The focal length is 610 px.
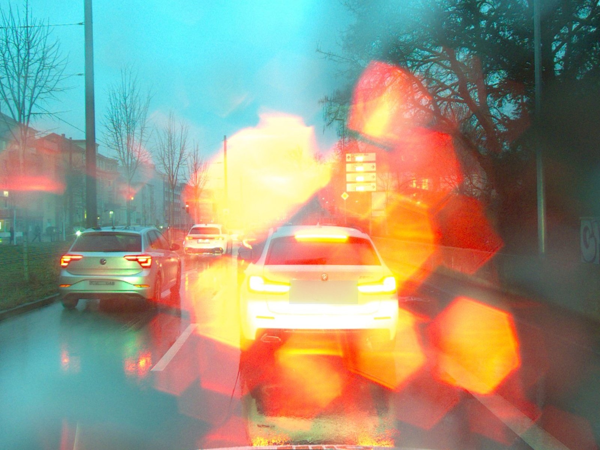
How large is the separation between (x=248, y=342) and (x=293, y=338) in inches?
18.2

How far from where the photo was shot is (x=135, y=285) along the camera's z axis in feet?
33.4

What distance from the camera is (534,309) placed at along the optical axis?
34.7 ft

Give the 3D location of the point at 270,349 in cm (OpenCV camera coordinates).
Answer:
(-31, 123, 626)

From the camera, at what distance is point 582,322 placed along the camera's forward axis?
9.37m

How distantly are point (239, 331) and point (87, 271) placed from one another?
4835 mm

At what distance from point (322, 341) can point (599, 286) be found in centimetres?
502

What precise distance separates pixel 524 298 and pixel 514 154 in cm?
424

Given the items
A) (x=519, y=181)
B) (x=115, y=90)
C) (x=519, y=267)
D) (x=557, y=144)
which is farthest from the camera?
(x=115, y=90)

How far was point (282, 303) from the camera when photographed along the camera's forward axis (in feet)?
20.8

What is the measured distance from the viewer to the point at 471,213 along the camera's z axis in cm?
1894

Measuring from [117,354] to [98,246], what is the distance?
5.80 ft

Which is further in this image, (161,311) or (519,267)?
(519,267)

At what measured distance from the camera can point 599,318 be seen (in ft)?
29.7

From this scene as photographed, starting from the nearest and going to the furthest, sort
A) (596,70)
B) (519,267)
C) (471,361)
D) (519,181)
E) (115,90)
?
(471,361)
(596,70)
(519,267)
(519,181)
(115,90)

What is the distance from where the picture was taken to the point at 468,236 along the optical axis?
1879 centimetres

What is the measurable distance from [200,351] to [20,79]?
33.8 ft

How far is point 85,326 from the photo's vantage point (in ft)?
32.5

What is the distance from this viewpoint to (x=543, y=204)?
1232 cm

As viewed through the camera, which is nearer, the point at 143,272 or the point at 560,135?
the point at 143,272

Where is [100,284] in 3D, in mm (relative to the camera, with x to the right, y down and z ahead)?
(-3349, 951, 10118)

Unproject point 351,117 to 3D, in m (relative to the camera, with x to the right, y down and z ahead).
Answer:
(2.50, -5.03, 29.62)
